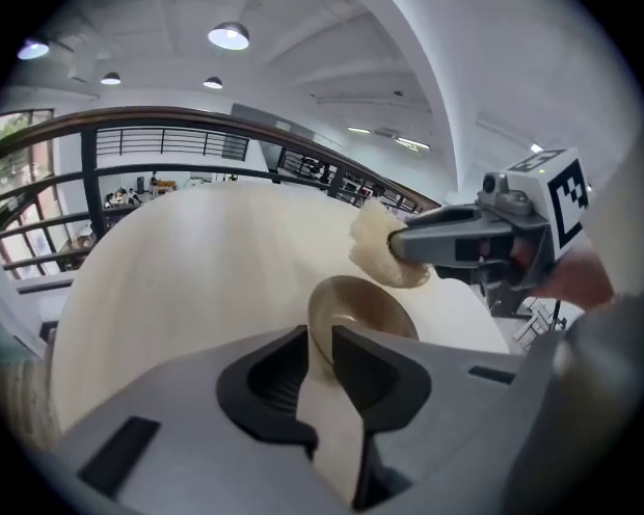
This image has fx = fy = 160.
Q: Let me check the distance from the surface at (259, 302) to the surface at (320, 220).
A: 31.2 cm
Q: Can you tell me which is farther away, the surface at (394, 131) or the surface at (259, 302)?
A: the surface at (394, 131)
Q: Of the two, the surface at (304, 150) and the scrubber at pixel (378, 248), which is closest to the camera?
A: the scrubber at pixel (378, 248)
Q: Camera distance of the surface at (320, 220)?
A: 43.2 cm
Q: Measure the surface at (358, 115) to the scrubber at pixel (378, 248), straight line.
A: 551.7 cm
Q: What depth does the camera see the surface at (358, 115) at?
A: 356.7 cm
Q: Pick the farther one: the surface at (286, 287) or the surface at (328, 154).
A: the surface at (328, 154)
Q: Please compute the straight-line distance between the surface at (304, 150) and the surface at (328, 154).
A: 16.0 cm
